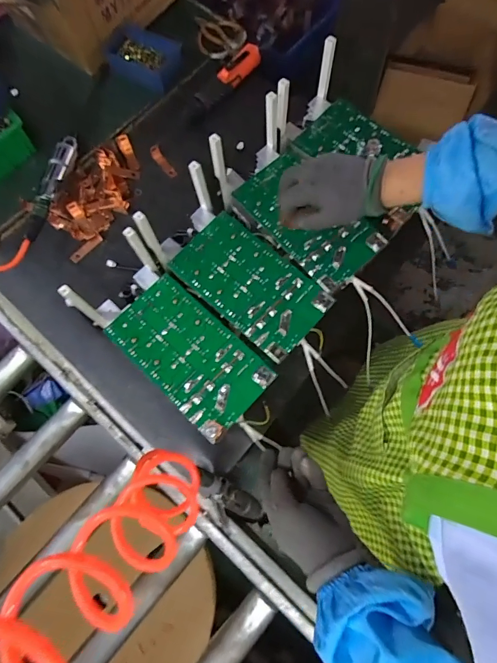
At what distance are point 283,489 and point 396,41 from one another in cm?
217.5

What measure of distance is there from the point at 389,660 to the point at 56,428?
0.56 metres

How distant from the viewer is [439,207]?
1.371ft

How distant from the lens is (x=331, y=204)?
1.499 ft

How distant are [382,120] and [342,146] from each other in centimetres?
98.4

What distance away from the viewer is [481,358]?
23.8cm

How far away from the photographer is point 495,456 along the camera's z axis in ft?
0.68

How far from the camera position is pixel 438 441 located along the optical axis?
252 mm

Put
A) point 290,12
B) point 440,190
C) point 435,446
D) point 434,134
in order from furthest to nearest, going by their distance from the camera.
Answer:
point 290,12 → point 434,134 → point 440,190 → point 435,446

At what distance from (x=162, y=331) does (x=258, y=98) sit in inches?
24.24

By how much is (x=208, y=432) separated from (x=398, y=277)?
4.043 feet

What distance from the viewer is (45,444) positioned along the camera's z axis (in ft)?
2.08

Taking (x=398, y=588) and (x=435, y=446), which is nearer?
(x=435, y=446)

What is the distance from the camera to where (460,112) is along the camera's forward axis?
1343 mm

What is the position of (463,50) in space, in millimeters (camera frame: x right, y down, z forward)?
(875, -1145, 1530)

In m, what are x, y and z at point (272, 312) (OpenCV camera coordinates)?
(0.034, -0.027, 0.536)

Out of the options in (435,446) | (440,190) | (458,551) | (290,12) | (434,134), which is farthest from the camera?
(290,12)

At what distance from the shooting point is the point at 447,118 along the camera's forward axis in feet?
4.44

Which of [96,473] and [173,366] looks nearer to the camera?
[173,366]

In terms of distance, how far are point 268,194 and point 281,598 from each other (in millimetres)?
620

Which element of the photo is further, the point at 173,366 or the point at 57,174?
the point at 57,174

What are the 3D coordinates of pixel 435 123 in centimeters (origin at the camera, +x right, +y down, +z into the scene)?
(68.2, -76.1, 137.3)

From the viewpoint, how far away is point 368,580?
0.34 meters
